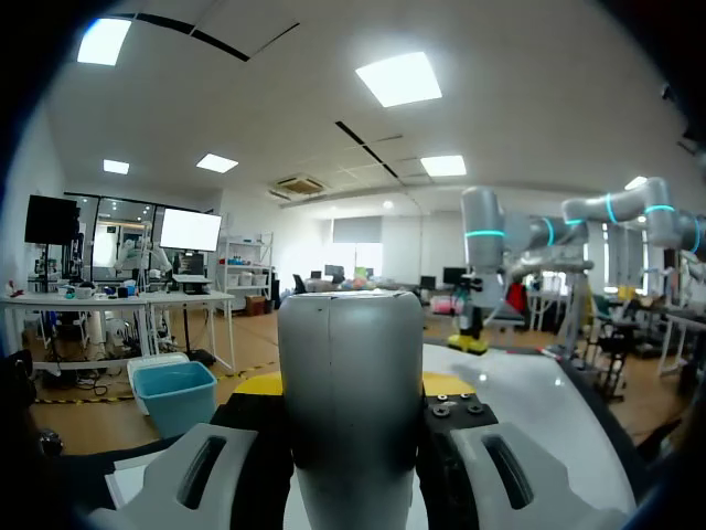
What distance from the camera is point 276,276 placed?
5210 mm

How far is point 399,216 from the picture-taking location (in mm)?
5189

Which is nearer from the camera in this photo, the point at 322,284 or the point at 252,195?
the point at 252,195

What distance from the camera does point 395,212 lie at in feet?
16.928

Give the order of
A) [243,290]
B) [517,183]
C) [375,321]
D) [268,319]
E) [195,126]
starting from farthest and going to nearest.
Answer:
[243,290]
[268,319]
[517,183]
[195,126]
[375,321]

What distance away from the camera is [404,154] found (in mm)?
2896

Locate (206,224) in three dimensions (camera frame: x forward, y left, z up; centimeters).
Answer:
(186.0, 144.6, 46.4)

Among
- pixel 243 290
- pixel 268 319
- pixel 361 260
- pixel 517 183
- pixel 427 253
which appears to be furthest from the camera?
pixel 361 260

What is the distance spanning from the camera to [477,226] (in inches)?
19.09

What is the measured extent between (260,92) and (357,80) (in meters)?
0.925

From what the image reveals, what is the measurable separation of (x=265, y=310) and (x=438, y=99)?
179.95 inches

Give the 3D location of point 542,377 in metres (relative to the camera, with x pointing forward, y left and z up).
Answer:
(0.427, -0.483, -0.273)

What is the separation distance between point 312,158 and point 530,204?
13.227 feet

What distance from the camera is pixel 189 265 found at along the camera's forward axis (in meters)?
1.799

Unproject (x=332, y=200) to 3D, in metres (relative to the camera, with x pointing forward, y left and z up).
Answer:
(4.787, 0.550, 1.550)

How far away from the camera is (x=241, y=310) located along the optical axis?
4350 millimetres

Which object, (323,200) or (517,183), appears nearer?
(517,183)

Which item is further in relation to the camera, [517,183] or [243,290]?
[243,290]

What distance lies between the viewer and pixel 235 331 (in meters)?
3.041

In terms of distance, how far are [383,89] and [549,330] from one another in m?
5.005

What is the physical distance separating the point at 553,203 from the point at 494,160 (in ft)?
6.214

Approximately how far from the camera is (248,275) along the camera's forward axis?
4408mm

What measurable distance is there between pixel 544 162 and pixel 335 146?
294.5 centimetres
